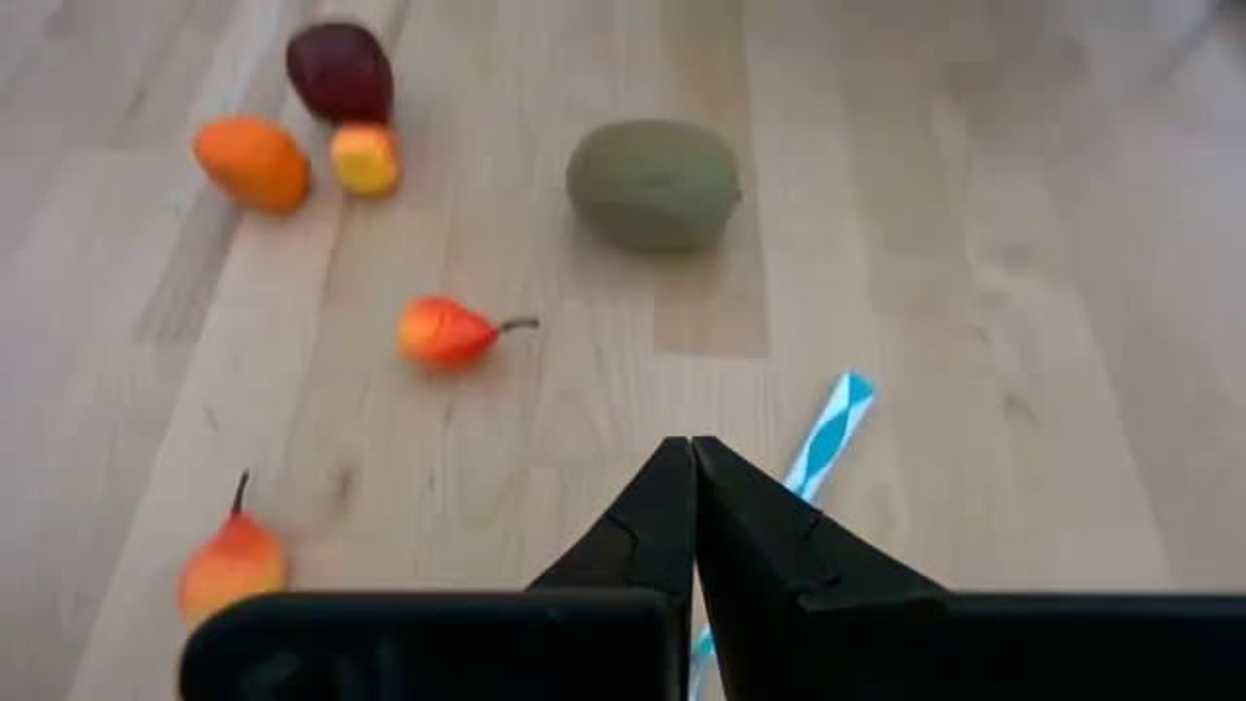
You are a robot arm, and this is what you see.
width of the brownish-green oval fruit at 651,172?

about 2.8 in

Give me the direct distance from the dark red fruit at 339,71 to the brownish-green oval fruit at 651,172.

about 6.3 in

From this vantage point, how far off is the brownish-green oval fruit at 651,172?

about 10.0 in

